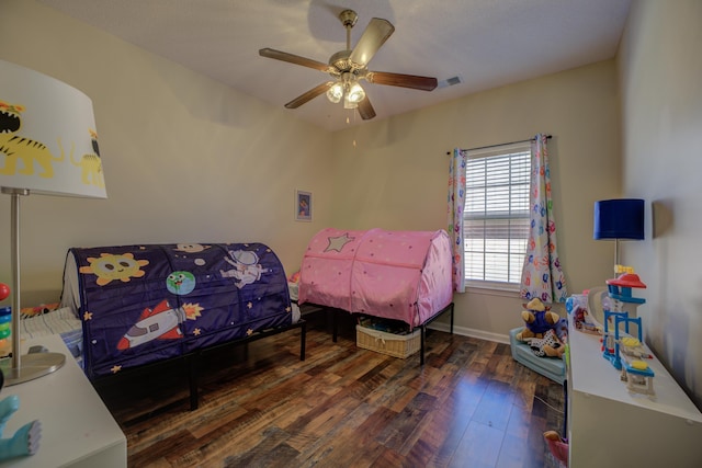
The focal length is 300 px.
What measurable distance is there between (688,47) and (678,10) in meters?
0.23

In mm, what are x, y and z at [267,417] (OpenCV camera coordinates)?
(-530, 1156, 1871)

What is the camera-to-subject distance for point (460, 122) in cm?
345

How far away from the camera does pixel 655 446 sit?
0.94 metres

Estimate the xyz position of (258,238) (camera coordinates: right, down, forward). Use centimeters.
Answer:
(-110, 5, 353)

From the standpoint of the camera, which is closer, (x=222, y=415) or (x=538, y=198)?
(x=222, y=415)

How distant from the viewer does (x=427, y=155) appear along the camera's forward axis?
368 cm

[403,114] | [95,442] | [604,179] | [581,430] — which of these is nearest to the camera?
[95,442]

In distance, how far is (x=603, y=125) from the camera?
8.80 feet

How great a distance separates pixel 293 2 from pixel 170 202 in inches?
77.2

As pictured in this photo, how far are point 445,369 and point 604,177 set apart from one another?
2.25 metres

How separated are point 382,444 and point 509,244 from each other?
2.41 metres

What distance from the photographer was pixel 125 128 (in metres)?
2.46

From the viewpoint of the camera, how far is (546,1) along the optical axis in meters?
2.00

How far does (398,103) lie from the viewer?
3.61m

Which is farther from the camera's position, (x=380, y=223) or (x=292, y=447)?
(x=380, y=223)

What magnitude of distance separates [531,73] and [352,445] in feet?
11.6

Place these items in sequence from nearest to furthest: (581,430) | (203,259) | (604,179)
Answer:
1. (581,430)
2. (203,259)
3. (604,179)

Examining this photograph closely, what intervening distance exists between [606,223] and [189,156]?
10.9 ft

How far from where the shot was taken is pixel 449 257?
3.17 m

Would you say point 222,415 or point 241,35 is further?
point 241,35

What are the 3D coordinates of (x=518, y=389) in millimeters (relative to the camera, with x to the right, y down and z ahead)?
(1256, 1169, 2225)

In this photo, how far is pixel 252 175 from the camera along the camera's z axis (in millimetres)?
3438
